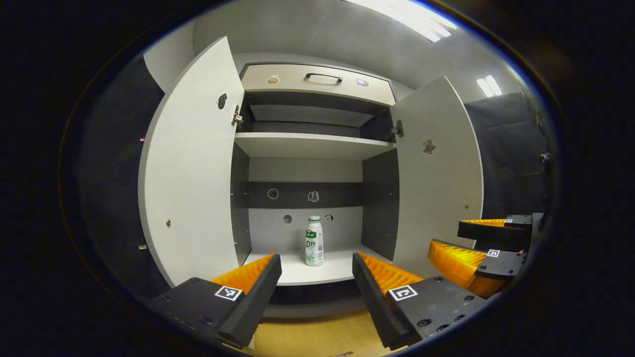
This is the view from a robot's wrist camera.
1. distance from camera to the point at (193,207)?
about 0.173 metres
2. In this image, is the cabinet at (307,146) over 0.2 metres away from the camera? Return a boolean.
true
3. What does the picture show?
A fisheye view from a gripper facing an open two-door cabinet with a white and green bottle standing on its bottom shelf.
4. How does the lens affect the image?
The wide fisheye lens bends straight lines and leaves the corners dark.
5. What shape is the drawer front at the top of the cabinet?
A wide, flat rectangle
